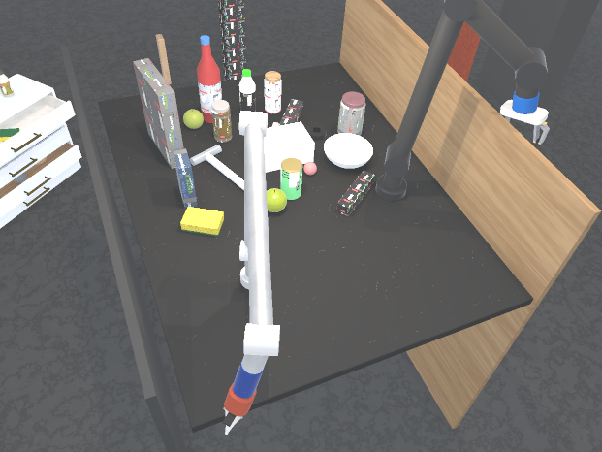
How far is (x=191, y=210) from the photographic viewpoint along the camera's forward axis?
5.145 feet

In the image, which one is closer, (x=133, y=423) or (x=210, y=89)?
(x=210, y=89)

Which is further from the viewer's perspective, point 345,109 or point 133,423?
point 133,423

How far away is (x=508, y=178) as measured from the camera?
4.696 feet

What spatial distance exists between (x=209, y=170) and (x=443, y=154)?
2.506 ft

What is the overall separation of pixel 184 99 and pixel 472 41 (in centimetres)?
152.6

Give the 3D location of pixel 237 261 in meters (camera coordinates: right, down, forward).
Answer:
(-0.180, 0.100, 1.489)

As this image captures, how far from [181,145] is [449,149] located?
2.786ft

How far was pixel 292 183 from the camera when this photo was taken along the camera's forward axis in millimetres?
1612

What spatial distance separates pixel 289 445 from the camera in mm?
2050

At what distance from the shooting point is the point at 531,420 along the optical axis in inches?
84.58

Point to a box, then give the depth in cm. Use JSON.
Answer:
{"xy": [292, 113], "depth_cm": 192.2}

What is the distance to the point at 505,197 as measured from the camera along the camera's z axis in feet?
4.793

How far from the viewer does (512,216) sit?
1.453 metres

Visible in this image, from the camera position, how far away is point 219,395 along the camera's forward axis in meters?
1.216

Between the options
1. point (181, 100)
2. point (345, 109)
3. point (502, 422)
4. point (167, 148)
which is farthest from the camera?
point (502, 422)

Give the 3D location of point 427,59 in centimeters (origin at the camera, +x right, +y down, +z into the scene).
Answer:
(32.5, -42.8, 135.5)

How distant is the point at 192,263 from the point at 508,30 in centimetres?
101.1
